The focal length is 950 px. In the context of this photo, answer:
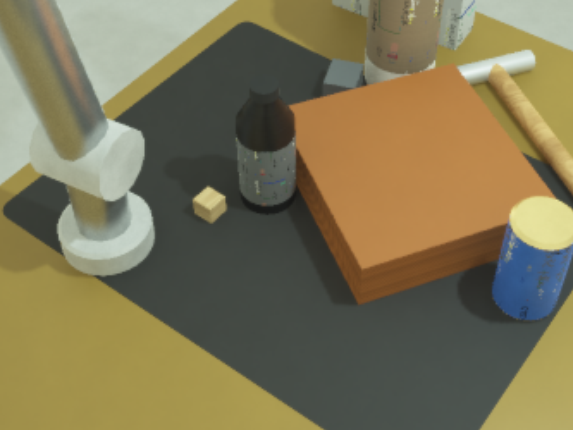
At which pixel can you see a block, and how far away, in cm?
[343,76], 114.6 cm

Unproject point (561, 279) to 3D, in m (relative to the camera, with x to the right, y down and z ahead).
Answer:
(0.266, 0.063, 0.906)

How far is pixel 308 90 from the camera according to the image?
1.18 m

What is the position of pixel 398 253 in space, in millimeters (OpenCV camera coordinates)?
(110, 38, 929)

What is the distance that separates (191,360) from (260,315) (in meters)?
0.08

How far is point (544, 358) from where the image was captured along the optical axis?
0.92m

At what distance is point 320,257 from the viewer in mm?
1005

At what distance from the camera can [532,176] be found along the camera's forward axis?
0.99 meters

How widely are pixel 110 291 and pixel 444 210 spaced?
0.35 m

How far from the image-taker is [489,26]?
4.129 feet

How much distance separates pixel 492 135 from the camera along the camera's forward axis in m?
1.03

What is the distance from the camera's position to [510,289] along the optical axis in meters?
0.92

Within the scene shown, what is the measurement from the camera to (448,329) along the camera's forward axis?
943mm
